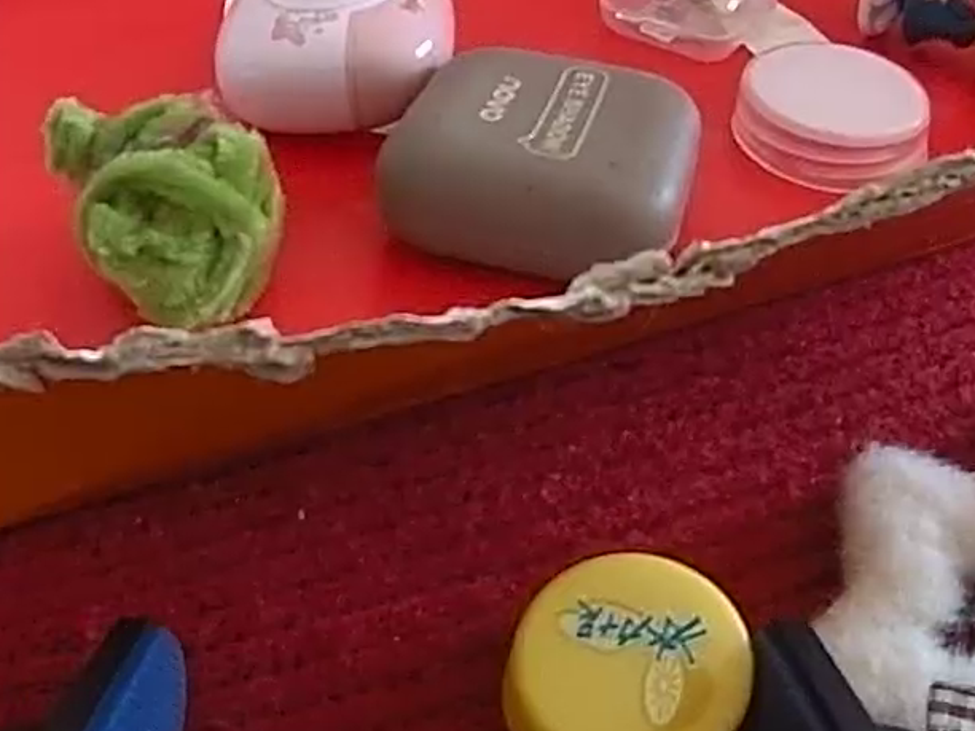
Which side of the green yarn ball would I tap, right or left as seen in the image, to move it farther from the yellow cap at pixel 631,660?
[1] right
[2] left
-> [1]
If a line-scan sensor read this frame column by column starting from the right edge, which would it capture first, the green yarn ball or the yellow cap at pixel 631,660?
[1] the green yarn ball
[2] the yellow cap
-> [2]
